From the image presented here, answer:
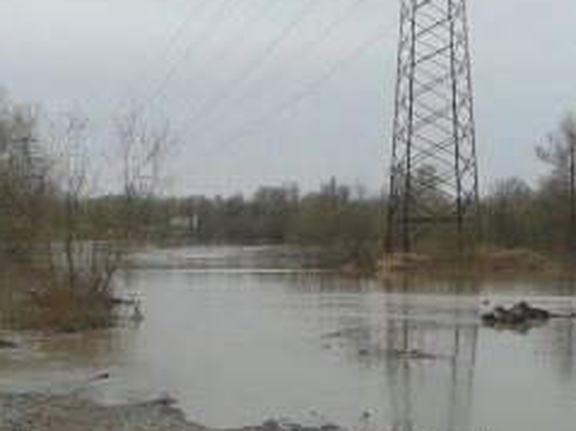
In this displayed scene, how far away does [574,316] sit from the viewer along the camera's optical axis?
4268 centimetres

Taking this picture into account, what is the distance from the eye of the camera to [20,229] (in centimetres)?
4039

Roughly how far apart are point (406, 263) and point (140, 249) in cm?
3188

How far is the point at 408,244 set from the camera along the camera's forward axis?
238ft

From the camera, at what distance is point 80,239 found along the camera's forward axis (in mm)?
39050

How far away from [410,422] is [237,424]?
278cm

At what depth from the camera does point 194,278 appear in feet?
237

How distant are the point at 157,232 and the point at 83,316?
4413mm

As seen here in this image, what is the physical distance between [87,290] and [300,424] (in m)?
20.3

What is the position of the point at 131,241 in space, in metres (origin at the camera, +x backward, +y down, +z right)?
(-39.35, 0.84, -4.97)

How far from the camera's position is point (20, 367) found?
92.7 ft

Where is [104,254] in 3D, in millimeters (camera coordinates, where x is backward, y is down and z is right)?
(-39275, 1223, -5804)

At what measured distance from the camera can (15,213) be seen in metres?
41.2

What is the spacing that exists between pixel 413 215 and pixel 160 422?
52747 millimetres

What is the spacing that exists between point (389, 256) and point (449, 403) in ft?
167

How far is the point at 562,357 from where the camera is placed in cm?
3067

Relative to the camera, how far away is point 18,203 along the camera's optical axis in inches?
1622

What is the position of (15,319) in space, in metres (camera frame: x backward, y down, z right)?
(-38.27, 3.22, -8.45)
